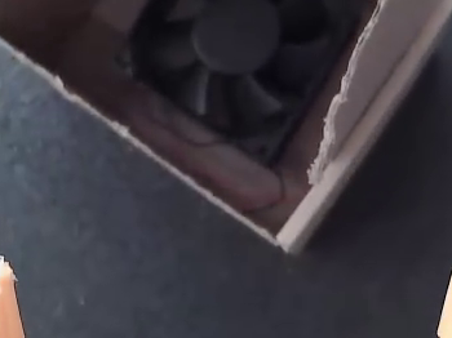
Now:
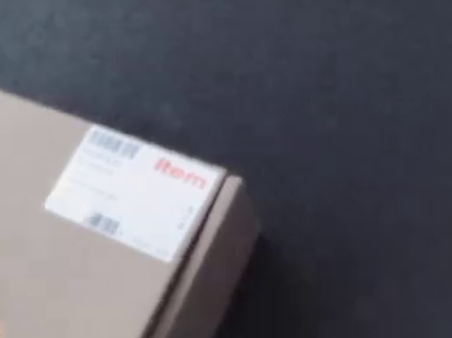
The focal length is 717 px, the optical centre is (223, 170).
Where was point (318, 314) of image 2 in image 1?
out of view
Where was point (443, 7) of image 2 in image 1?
out of view
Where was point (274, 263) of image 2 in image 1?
out of view
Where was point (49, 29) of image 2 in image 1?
out of view
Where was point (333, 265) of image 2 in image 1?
out of view
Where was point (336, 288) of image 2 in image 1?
out of view
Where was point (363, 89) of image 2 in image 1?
out of view
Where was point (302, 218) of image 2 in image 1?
out of view
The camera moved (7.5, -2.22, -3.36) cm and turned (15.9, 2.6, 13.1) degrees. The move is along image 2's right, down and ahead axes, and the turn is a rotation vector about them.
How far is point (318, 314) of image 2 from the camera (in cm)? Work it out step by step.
Same point in image 1: out of view, so can't triangulate
Estimated depth: about 37.7 cm
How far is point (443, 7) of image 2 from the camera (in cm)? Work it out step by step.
Same point in image 1: out of view, so can't triangulate
Estimated depth: about 43.1 cm
